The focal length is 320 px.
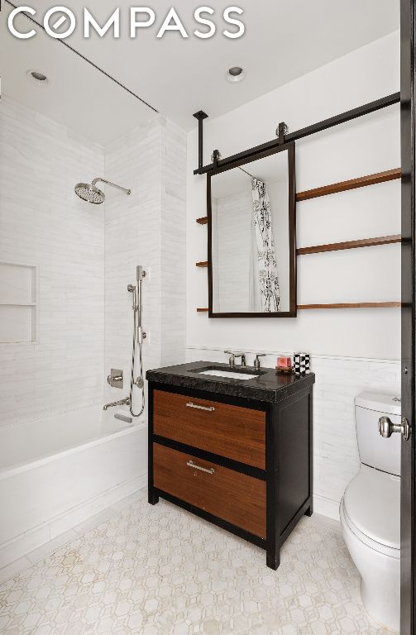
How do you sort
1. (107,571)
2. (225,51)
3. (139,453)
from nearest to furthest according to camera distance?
(107,571), (225,51), (139,453)

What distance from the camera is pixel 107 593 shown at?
1379 mm

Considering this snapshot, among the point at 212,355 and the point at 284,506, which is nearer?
the point at 284,506

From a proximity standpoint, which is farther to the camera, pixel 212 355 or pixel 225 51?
pixel 212 355

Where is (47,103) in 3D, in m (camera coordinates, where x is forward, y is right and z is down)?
(2.28, -1.13, -1.51)

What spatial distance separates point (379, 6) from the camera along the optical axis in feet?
5.08

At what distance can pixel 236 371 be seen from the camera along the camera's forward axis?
6.89 ft

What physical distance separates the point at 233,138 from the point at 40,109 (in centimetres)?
142

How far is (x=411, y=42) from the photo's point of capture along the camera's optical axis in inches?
25.8

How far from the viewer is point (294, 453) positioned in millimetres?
1685

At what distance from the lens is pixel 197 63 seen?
6.20 ft

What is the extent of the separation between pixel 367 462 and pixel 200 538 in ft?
3.14

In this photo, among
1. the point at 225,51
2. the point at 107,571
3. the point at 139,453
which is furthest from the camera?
the point at 139,453

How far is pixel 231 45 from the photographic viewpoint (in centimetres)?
177

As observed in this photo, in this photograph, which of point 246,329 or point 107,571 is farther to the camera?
point 246,329

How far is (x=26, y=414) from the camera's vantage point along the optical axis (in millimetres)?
2322

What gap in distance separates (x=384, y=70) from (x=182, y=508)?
265 centimetres

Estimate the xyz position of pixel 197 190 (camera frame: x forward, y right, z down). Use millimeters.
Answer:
(2520, -84, -990)

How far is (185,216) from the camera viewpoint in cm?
260

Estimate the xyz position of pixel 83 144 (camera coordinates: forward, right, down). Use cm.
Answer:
(267, -103, -143)

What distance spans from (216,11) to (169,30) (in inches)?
10.1

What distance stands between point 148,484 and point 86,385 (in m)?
1.05

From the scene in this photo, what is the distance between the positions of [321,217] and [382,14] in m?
0.97
